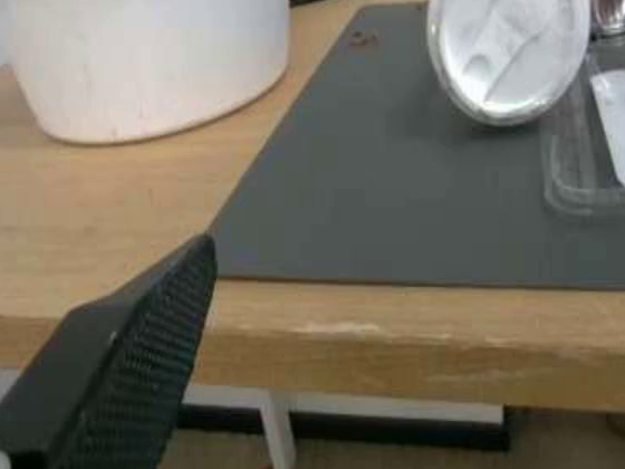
Less than 500 millimeters between the lens and pixel (353, 434)?

No

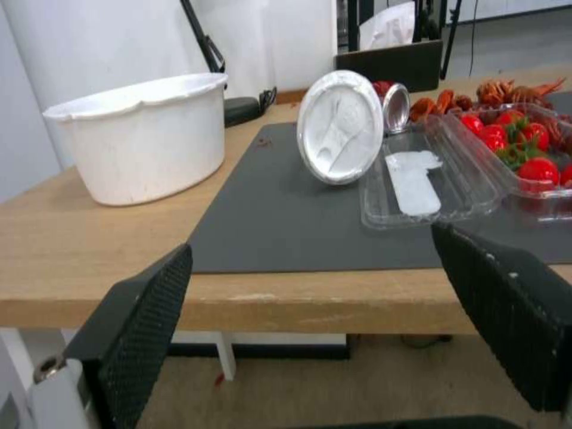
Less than 2000 millimeters between the lens and pixel (369, 389)?

Yes

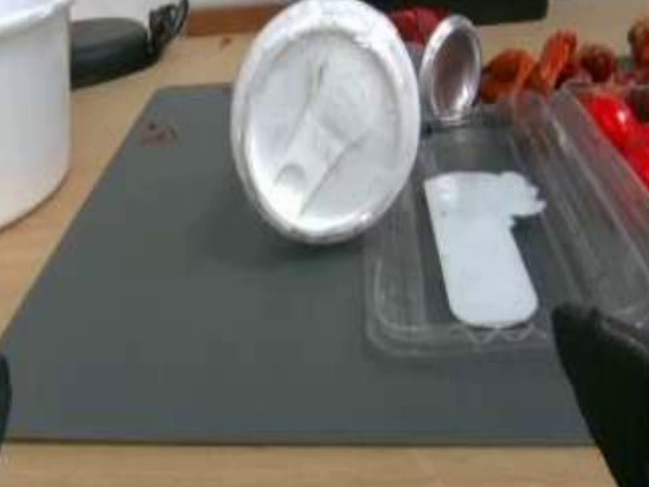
Less than 700 millimeters between the lens and pixel (267, 296)?

Yes

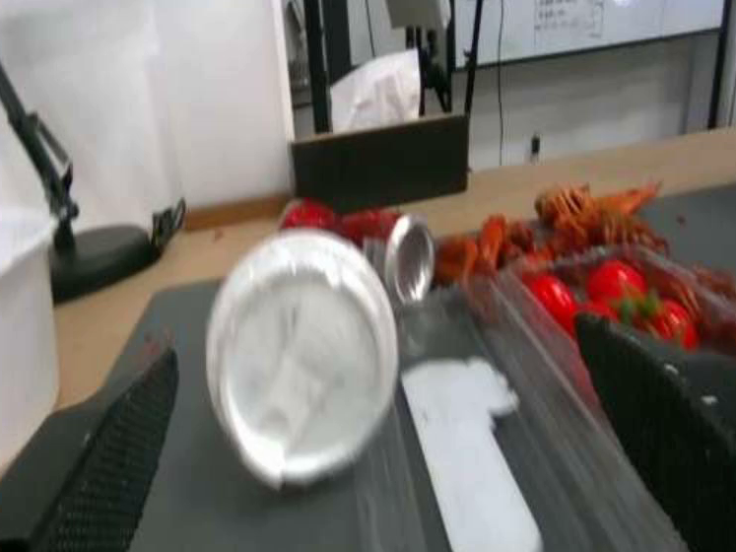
Less than 270 millimeters between the lens and pixel (188, 51)?

No

